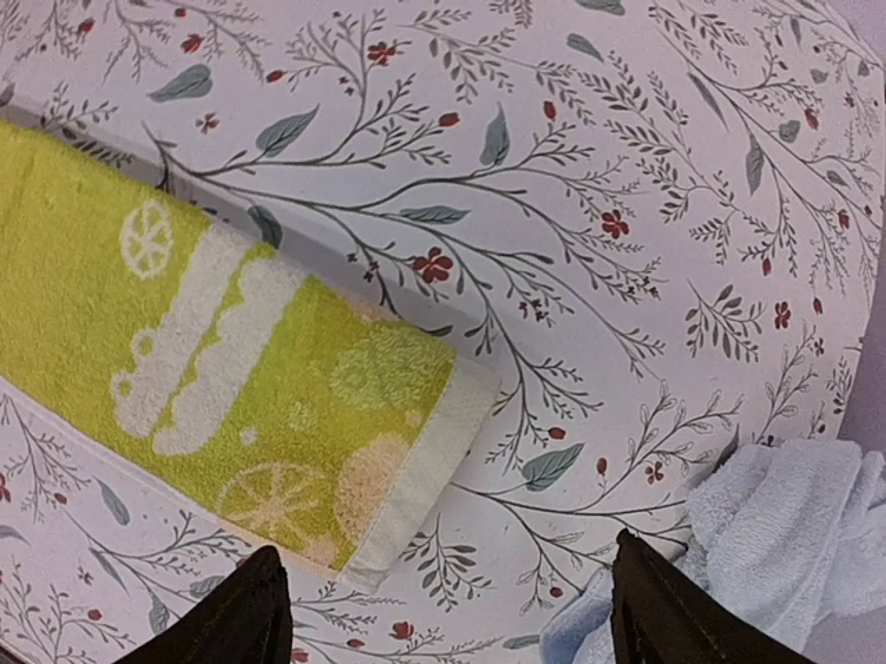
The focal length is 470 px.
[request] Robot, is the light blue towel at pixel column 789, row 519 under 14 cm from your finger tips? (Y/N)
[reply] N.
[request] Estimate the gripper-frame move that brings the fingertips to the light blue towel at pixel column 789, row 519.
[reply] 15.8 cm to the right, 6.3 cm down and 4.9 cm forward.
